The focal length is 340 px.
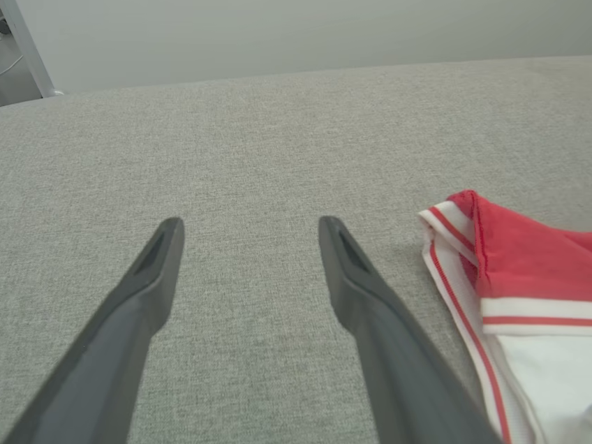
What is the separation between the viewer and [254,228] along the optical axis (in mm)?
223

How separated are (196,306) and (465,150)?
238 millimetres

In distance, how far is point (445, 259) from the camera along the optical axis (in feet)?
0.70

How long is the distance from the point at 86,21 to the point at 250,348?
0.60 metres

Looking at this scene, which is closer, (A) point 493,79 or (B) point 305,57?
(A) point 493,79

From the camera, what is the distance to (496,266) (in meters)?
0.19

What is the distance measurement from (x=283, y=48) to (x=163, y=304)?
617 mm

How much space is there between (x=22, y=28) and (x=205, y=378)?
648 mm

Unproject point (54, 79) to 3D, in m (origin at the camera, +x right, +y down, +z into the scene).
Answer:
(-0.442, -0.263, 0.546)

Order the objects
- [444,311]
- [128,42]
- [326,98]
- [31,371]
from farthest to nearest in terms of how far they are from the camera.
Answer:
[128,42], [326,98], [444,311], [31,371]

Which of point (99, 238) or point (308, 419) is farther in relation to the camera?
point (99, 238)

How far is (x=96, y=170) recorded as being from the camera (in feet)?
0.82

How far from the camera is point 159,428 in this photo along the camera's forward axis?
0.498 feet

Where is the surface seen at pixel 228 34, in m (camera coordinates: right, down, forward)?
(-0.114, -0.325, 0.559)

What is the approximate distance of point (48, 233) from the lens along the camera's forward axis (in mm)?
208

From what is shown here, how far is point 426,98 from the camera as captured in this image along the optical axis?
0.35 meters

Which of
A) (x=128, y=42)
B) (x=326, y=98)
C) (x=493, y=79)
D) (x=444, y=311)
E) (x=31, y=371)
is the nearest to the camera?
(x=31, y=371)

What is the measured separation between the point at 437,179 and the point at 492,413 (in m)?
0.15

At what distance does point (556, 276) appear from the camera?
19.3 cm

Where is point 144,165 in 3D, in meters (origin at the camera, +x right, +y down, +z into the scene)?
(-0.121, -0.046, 0.257)

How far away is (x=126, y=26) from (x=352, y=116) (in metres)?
0.45

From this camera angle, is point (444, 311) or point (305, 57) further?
point (305, 57)

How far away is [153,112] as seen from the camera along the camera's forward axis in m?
0.32
